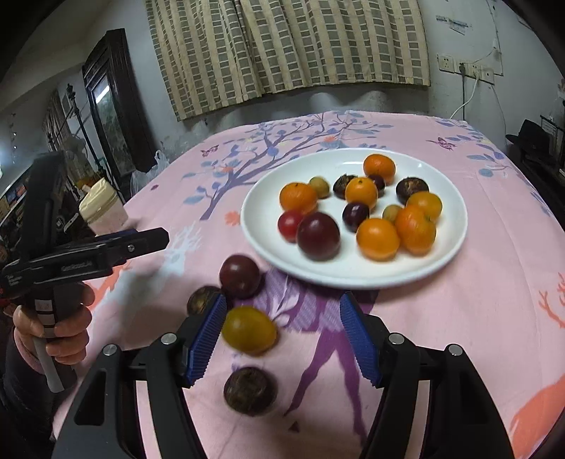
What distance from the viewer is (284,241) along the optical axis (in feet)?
0.738

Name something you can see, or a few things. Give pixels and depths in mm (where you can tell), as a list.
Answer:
- yellow-green fruit (249, 330): 137 mm
- dark red plum (240, 276): 179 mm
- white plate (268, 244)

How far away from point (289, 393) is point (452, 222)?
21.4 cm

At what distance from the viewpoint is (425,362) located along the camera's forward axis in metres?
0.062

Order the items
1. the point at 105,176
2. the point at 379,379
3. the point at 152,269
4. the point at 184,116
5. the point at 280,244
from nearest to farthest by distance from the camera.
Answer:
1. the point at 379,379
2. the point at 280,244
3. the point at 152,269
4. the point at 184,116
5. the point at 105,176

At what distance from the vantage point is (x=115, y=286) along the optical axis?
0.244 m

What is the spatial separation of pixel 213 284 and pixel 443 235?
0.788 ft

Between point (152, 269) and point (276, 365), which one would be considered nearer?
point (276, 365)

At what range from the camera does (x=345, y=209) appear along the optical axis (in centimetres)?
21.4

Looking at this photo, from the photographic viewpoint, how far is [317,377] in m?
0.130

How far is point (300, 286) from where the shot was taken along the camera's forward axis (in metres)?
0.189

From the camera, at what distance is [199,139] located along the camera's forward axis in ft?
4.058

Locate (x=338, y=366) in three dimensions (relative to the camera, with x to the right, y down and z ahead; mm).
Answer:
(39, 89, 132)

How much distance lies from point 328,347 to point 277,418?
6.5 centimetres

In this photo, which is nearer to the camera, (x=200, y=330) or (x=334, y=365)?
(x=200, y=330)

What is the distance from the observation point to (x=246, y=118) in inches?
42.82

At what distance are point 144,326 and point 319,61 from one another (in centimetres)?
111.7

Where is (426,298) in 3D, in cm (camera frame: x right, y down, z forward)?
(11.7, 4.8, 14.7)
